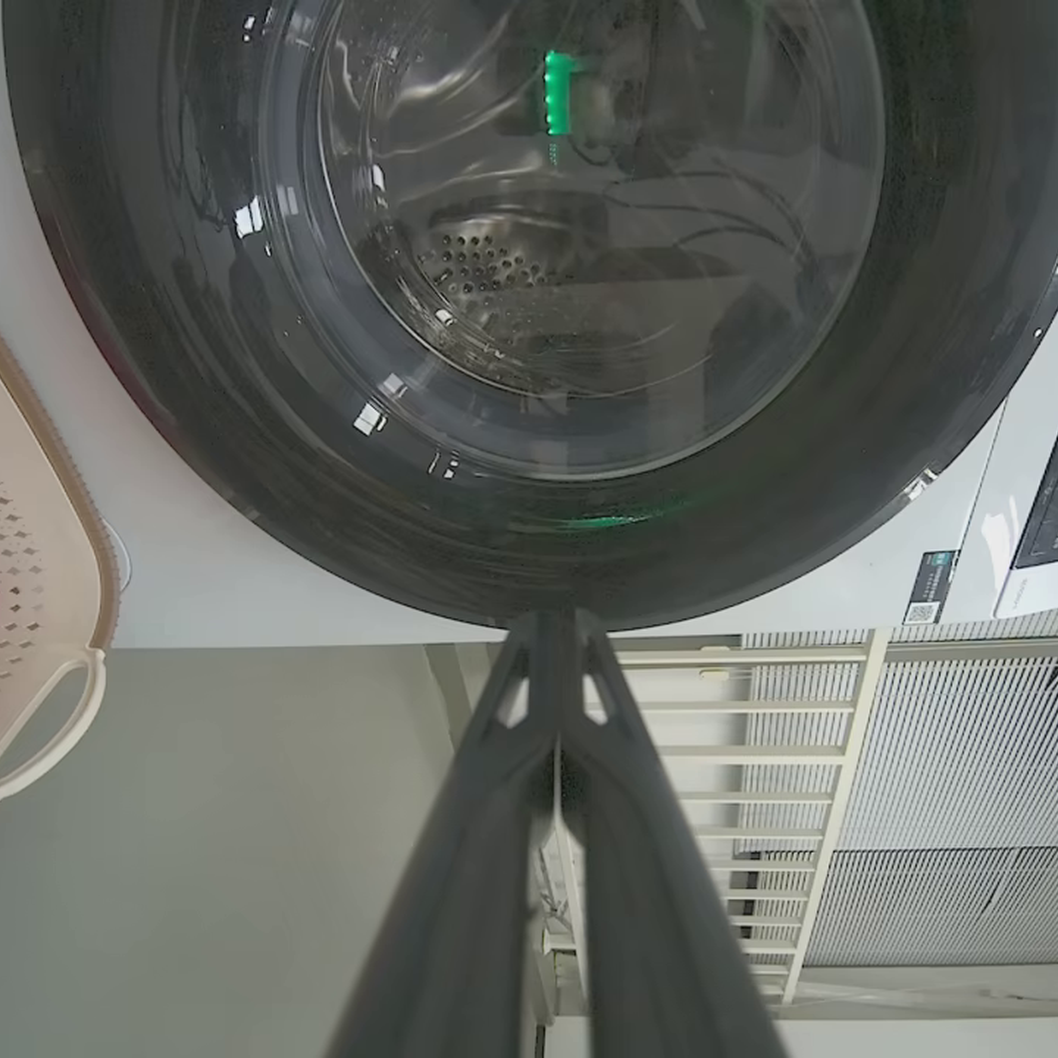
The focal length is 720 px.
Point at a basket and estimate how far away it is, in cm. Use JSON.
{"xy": [41, 428], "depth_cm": 40.6}
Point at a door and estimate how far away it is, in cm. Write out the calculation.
Pixel: (99, 294)
Opposite edges: (80, 315), (1039, 315)
Span in the image = 1039 − 80 = 959 px
Actual span ≈ 44.7 cm
Distance = focal length × actual span ÷ span in the image = 720 × 44.7 ÷ 959 = 33.6 cm
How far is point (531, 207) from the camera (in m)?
0.389
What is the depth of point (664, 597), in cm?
42.4
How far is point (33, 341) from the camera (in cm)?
39.7
